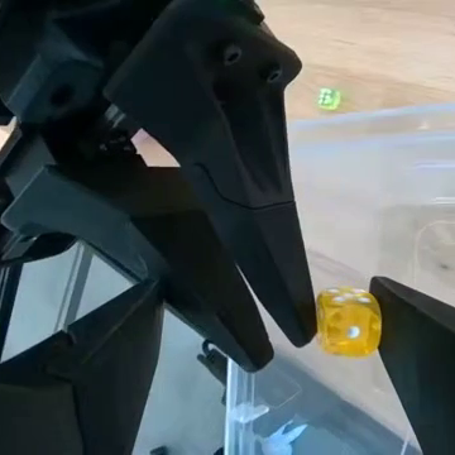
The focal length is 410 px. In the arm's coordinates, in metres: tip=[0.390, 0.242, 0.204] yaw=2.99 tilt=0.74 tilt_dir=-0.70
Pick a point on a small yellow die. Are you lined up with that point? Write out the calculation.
Small yellow die: at (348, 321)
Spot straight below the gripper: (272, 295)
Error right in the picture: about 0.019 m
Error up in the picture: about -0.005 m
Picture right, in the arm's axes = (cos(yaw), sin(yaw)) = (cos(2.99), sin(2.99)) = (-0.989, 0.151)
Picture up, in the arm's axes = (-sin(yaw), cos(yaw)) = (-0.151, -0.989)
Move = error right * picture right + error up * picture up = 0.019 * (-0.989, 0.151) + (-0.005) * (-0.151, -0.989) = (-0.018, 0.008) m
Goal = tip + move = (0.390, 0.242) + (-0.018, 0.008) = (0.372, 0.250) m
Length of the move = sqrt((-0.018)^2 + 0.008^2) = 0.01970 m
Lined up (within 0.02 m)? 0.01970 < 0.02, so yes
